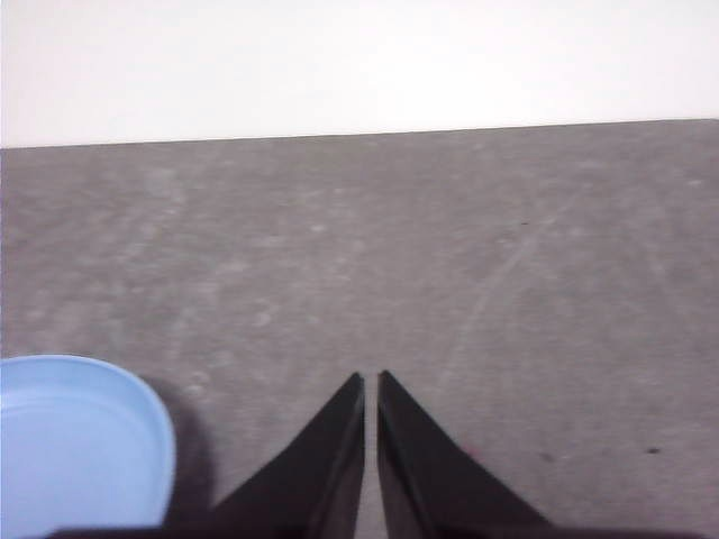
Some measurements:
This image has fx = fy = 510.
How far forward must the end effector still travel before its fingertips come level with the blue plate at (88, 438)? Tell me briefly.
110 millimeters or so.
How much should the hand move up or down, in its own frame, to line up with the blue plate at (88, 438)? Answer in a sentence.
It's 106 millimeters down in the gripper's frame.
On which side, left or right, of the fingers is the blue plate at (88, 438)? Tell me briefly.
Left.
